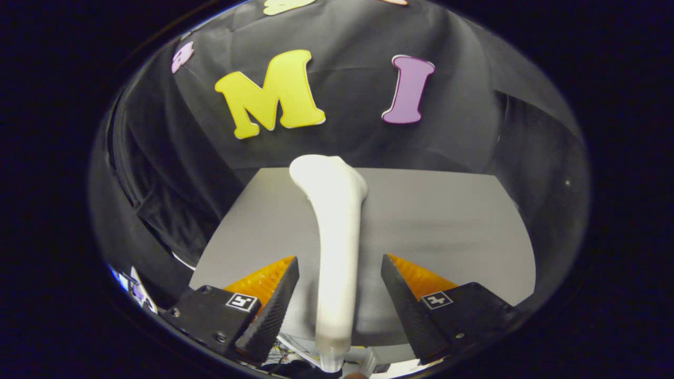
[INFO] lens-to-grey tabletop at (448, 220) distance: 215 mm
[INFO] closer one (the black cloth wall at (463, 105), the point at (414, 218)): The point at (414, 218)
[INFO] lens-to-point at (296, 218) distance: 246 mm
